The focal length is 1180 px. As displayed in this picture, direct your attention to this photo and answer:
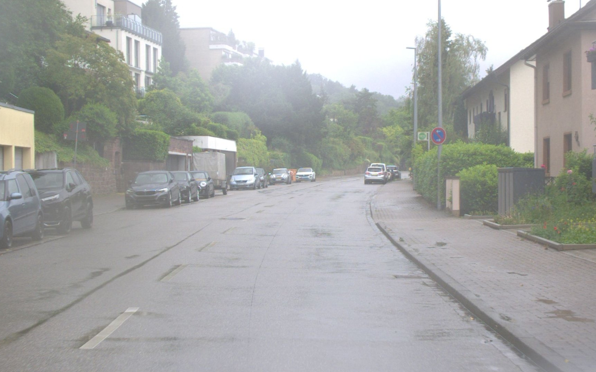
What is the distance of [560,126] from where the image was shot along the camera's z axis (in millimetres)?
46511

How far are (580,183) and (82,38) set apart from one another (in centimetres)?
3676

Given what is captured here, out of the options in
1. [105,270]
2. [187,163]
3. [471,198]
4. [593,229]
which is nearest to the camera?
[105,270]

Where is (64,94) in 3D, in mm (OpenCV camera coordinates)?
(-11137, -4325, 56295)

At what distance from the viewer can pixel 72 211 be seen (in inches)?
1138

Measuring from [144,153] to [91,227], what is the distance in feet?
113

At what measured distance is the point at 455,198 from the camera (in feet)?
132

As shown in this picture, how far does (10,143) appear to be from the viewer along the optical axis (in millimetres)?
42072

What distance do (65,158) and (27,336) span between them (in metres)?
39.6

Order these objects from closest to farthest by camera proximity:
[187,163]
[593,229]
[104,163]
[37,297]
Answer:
1. [37,297]
2. [593,229]
3. [104,163]
4. [187,163]

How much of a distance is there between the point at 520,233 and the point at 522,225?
1.85 meters

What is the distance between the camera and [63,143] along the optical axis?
172 ft

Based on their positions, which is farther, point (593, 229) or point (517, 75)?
point (517, 75)

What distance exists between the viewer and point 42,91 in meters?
55.8

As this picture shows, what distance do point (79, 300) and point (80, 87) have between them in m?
48.5

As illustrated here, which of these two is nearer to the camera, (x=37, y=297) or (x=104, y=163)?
(x=37, y=297)

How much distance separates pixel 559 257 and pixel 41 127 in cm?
3026

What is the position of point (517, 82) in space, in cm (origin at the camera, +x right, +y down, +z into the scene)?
(1247, -582, 6726)

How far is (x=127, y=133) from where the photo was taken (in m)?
64.5

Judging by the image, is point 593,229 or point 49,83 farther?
point 49,83

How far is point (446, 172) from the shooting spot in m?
41.1

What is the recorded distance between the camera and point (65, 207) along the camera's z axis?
28570 mm

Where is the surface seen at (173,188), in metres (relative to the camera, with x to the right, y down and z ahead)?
(-4.95, 0.12, 46.85)
